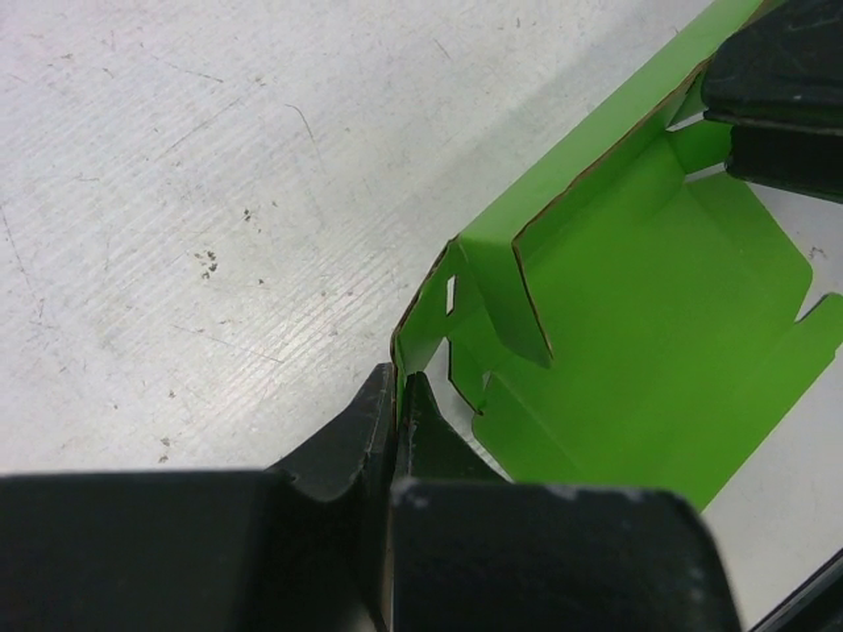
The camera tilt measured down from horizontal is 86 degrees.
